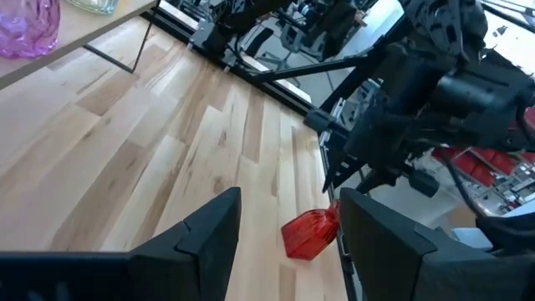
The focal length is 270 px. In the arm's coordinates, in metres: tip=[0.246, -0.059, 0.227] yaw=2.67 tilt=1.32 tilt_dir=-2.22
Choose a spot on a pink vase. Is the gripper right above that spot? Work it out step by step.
Pink vase: at (28, 16)
Spot straight below the gripper: below the image
Gap right in the image: about -0.173 m
Gap up in the image: about 0.133 m
Image right, in the arm's axes = (cos(yaw), sin(yaw)) = (cos(2.67), sin(2.67)) = (-0.891, 0.454)
Image up, in the arm's axes = (-sin(yaw), cos(yaw)) = (-0.454, -0.891)
Move = gap right * image right + gap up * image up = -0.173 * (-0.891, 0.454) + 0.133 * (-0.454, -0.891) = (0.094, -0.197) m
New position = tip + move = (0.246, -0.059) + (0.094, -0.197) = (0.340, -0.256) m
Length of the move = sqrt(0.094^2 + (-0.197)^2) = 0.218 m
Lined up (within 0.02 m)? 0.218 >= 0.02, so no
